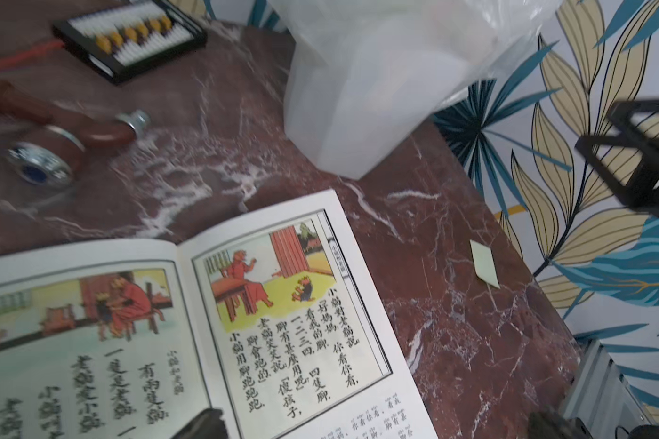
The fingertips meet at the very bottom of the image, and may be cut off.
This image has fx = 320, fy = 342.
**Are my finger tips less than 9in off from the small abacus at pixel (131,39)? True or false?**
False

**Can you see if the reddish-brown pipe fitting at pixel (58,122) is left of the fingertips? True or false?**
True

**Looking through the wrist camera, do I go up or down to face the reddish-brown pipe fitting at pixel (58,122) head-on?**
up

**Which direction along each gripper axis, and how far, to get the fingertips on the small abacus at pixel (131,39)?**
Left by 10.6in, up by 4.6in and forward by 13.4in

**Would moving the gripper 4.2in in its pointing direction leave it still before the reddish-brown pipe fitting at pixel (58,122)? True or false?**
True

